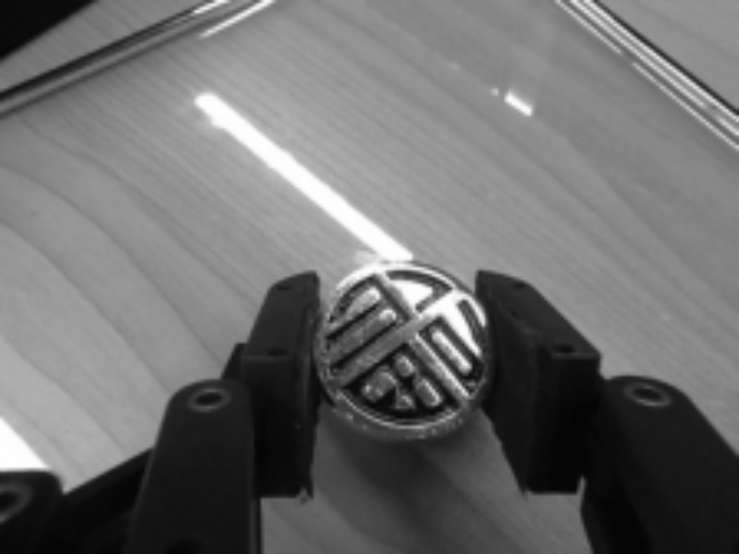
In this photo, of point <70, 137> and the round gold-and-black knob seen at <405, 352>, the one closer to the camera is the round gold-and-black knob seen at <405, 352>.
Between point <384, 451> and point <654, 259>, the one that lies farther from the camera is point <654, 259>.
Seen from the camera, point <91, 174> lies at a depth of 5.2 in.
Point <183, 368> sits 4.5 in from the camera.
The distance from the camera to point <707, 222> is 5.4 in.
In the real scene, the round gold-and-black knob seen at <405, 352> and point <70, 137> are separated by 4.6 in, point to point.
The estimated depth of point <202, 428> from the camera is 2.4 in.
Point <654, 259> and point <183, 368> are 4.8 in apart.
